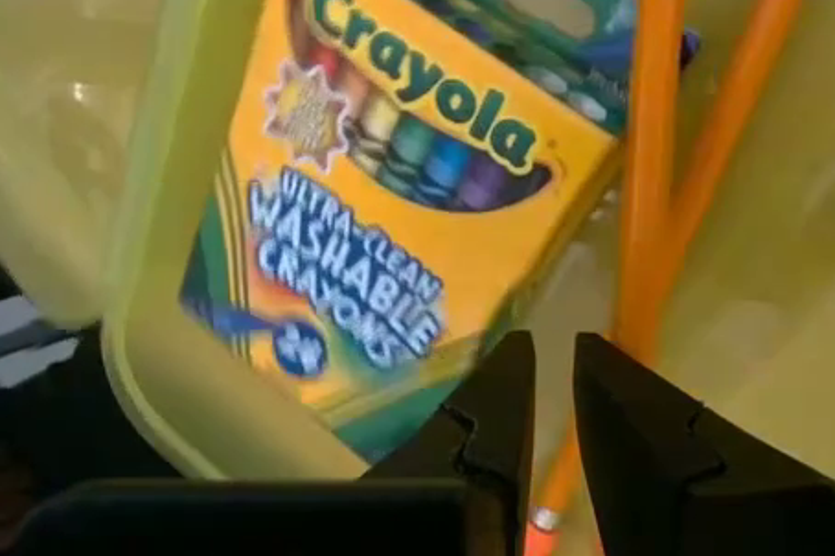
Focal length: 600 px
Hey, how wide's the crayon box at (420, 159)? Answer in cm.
7.2 cm
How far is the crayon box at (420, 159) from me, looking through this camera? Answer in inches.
4.4 in
